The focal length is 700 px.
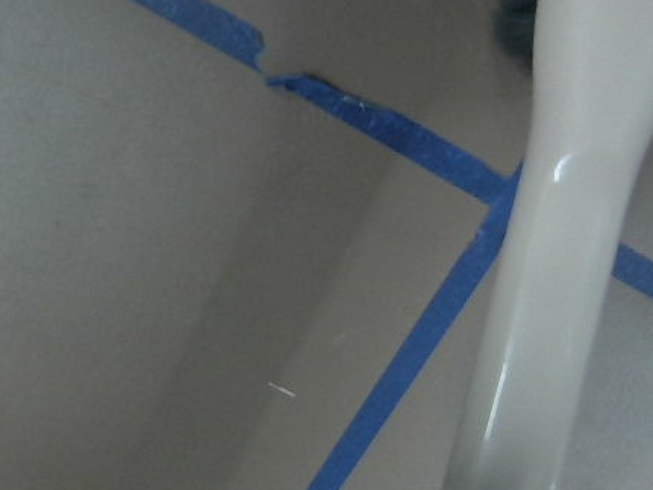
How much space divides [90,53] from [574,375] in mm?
153

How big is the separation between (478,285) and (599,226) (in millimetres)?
78

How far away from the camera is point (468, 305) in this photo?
0.22 m

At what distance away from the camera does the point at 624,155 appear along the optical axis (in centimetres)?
14.1

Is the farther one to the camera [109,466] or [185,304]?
[109,466]

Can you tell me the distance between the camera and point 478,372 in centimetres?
14.2

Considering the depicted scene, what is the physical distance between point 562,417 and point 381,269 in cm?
8.7

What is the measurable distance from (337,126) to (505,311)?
8.4 cm

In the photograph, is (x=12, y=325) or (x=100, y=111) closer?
(x=100, y=111)

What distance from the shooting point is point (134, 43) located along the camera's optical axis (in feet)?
0.65

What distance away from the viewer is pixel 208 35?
0.644ft

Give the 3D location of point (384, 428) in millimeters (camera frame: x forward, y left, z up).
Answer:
(233, -19, -62)

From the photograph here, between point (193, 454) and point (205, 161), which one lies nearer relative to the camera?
point (205, 161)

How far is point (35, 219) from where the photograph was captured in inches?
8.48

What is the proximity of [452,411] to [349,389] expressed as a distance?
3.5 centimetres

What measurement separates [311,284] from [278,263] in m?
0.01

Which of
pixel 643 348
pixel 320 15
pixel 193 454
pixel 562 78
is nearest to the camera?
pixel 562 78

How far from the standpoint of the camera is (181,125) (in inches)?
8.05

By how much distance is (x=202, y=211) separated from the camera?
0.21m

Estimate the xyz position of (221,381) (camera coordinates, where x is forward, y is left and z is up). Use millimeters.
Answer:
(230, 34, -45)

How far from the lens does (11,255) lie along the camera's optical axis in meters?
0.22

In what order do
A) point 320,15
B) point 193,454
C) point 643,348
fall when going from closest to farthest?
1. point 320,15
2. point 643,348
3. point 193,454

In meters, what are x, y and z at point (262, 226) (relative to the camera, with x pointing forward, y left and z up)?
(0.213, 0.019, 0.005)
